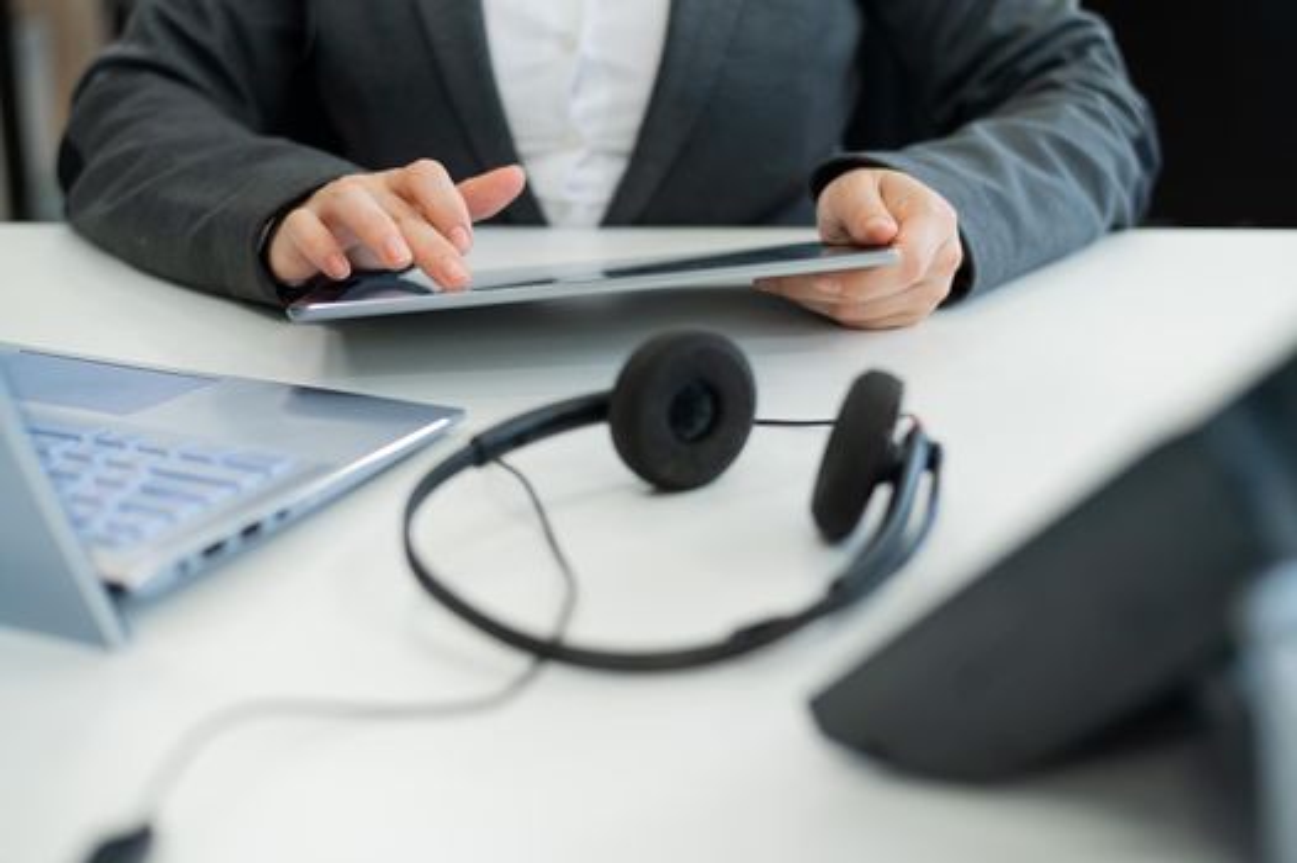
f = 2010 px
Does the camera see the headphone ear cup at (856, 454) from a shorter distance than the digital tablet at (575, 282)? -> yep
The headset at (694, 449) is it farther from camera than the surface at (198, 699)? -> yep
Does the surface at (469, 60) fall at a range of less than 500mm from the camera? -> nope
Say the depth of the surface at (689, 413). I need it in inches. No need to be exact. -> around 26in
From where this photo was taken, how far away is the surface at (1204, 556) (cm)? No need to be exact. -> around 46cm
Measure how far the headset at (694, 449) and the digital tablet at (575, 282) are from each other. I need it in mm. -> around 115mm
